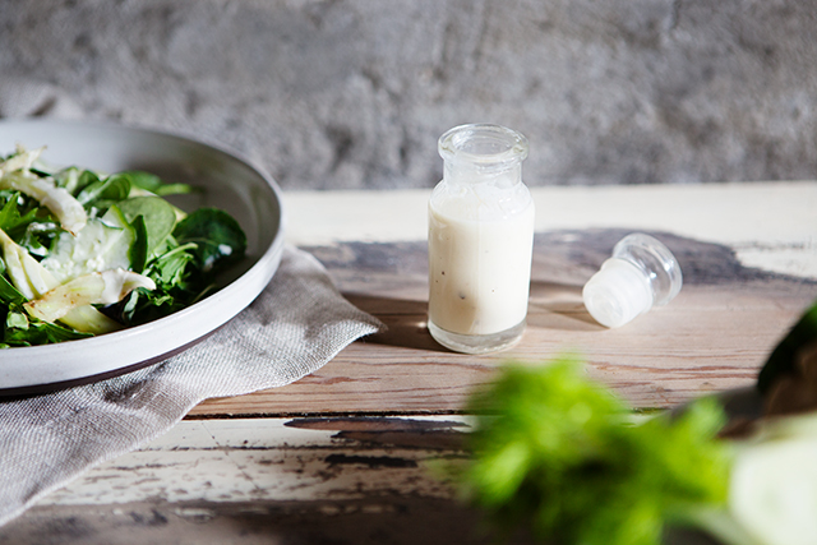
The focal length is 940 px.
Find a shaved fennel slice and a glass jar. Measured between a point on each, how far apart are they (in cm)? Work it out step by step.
Shaved fennel slice: pixel (87, 292), depth ≈ 41.1 cm
Glass jar: pixel (479, 239), depth ≈ 41.0 cm
Difference across the image ≈ 17.4 cm
Depth difference = 41.1 - 41.0 = 0.1 cm
Total distance = √(difference across the image² + depth difference²) = √(17.4² + 0.1²) = 17.4 cm
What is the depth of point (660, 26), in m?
0.61
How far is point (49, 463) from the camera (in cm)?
36.9
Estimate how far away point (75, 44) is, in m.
0.61
